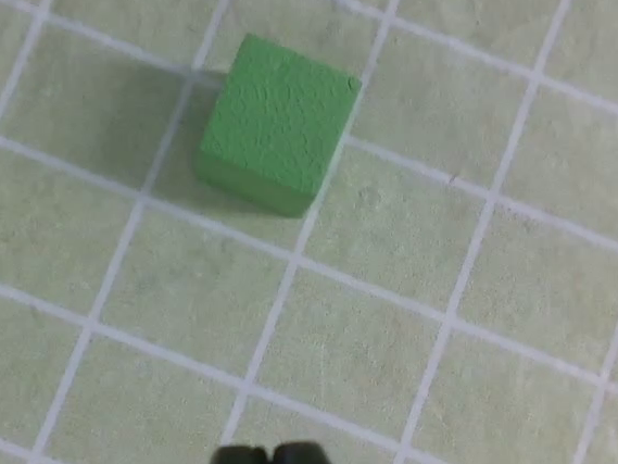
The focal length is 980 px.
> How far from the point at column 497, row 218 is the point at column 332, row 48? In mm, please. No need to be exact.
About 72 millimetres apart.
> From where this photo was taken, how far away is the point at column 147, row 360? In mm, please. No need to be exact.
I'd say 280 millimetres.
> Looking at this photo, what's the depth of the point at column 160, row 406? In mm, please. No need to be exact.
Close to 278 millimetres.
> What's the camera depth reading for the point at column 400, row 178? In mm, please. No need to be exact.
The depth is 300 millimetres.
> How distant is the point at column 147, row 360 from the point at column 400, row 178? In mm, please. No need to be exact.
About 93 millimetres apart.
